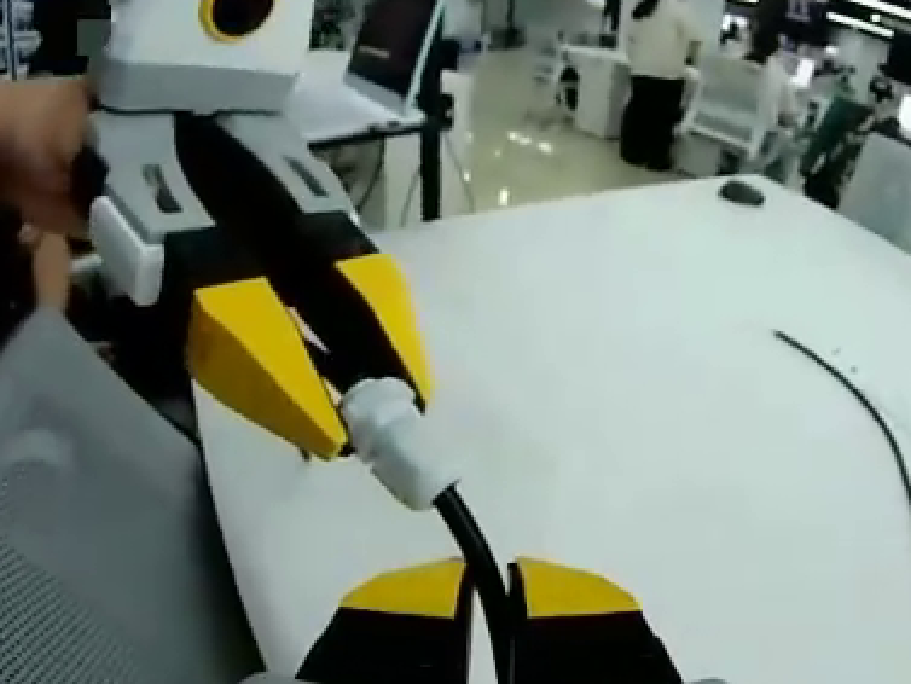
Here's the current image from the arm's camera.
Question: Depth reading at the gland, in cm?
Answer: ~10.8 cm

